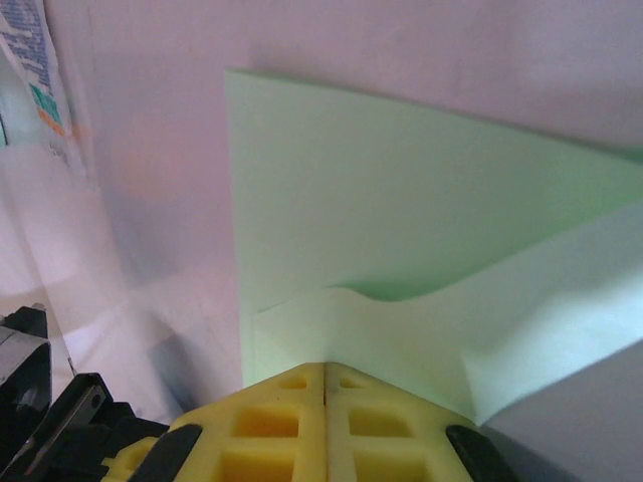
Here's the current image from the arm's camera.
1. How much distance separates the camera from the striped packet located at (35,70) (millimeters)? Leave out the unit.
204
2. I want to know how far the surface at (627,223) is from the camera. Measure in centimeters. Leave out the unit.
4.3
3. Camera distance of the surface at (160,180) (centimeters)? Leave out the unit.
13.7
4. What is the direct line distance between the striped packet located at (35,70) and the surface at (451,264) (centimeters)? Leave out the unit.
24.0
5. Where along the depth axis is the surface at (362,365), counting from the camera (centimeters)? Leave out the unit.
8.5
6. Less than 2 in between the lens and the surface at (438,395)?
no
